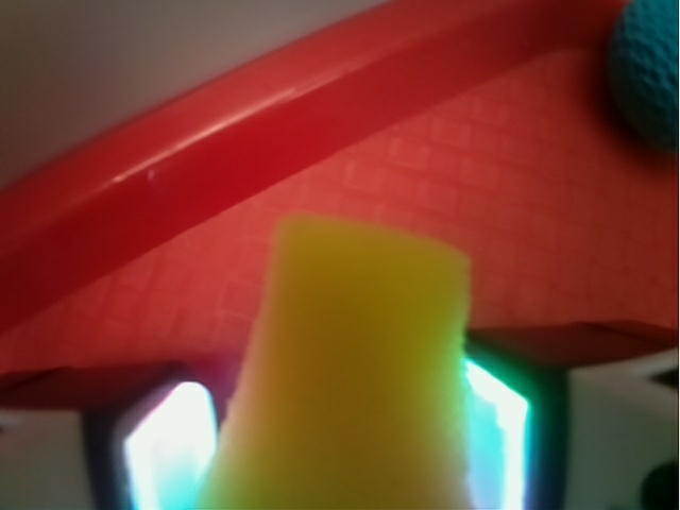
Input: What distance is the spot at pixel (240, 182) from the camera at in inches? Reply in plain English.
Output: The spot at pixel (240, 182) has a depth from the camera of 2.7 inches.
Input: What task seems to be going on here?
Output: The gripper seems to be picking up or putting down a soft-looking yellow object at a red tray.
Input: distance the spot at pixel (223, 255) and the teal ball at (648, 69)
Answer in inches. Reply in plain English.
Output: The vector from the spot at pixel (223, 255) to the teal ball at (648, 69) has a length of 3.5 inches.
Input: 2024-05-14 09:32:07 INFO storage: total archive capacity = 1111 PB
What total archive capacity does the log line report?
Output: 1111 PB
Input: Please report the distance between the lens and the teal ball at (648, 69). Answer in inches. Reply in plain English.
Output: The teal ball at (648, 69) sits 2.2 inches from the camera.
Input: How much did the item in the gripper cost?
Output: I can't tell its price from the photo.
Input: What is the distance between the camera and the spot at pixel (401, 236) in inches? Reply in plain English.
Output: The spot at pixel (401, 236) has a depth from the camera of 2.8 inches.
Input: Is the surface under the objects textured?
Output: Yes, it's textured.
